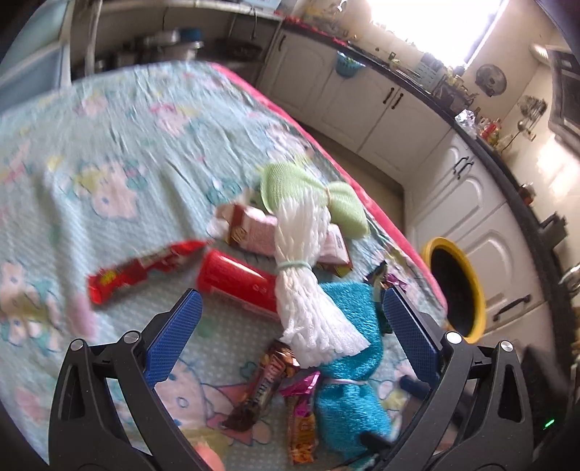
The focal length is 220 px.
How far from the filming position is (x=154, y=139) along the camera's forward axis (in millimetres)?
235

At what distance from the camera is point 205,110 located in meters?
0.31

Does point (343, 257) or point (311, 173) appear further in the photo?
point (311, 173)

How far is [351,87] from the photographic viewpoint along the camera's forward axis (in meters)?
1.13

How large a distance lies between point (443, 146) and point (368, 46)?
1.02m

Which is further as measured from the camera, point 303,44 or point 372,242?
point 303,44

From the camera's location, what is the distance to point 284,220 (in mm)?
175

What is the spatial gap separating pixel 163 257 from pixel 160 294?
3.0cm

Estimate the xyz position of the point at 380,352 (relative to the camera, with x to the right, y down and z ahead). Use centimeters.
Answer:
(7.1, 9.5, 14.6)

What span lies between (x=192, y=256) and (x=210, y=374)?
0.10 meters

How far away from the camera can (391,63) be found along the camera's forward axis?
1.17m

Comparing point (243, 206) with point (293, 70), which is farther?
point (293, 70)

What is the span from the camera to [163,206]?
0.628 feet

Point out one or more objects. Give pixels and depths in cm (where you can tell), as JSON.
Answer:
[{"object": "red can", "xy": [236, 286], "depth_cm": 15.5}, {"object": "yellow-rimmed bin", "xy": [456, 290], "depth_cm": 47.3}, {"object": "blue cloth", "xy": [347, 362], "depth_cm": 14.2}, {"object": "green cloth", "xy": [308, 188]}, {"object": "patterned table cloth", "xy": [108, 152], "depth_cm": 19.6}, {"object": "red wrapper", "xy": [141, 270], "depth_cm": 13.9}]

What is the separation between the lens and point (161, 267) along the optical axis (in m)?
0.15

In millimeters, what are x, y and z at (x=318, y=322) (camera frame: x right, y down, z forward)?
(16, 51, 117)

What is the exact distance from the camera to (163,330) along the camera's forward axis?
7.1cm

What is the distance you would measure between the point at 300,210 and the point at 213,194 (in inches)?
4.03
